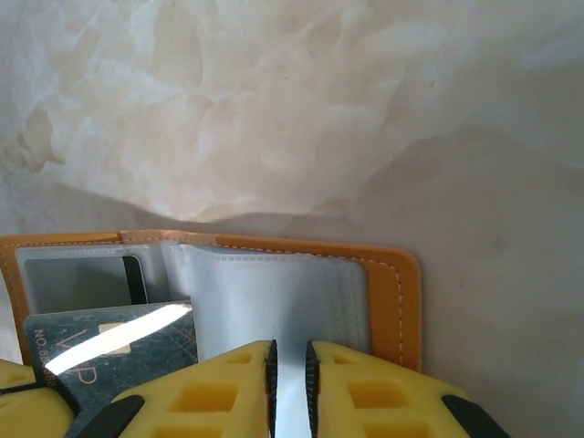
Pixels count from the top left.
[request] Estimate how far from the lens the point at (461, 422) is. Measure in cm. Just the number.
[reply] 5.6
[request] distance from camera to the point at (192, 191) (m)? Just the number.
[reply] 0.114
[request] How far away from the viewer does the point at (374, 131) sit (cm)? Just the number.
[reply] 7.8
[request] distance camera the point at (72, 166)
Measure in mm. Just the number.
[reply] 153
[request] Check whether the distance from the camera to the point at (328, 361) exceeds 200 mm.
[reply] No
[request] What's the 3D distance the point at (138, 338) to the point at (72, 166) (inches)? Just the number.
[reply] 3.4
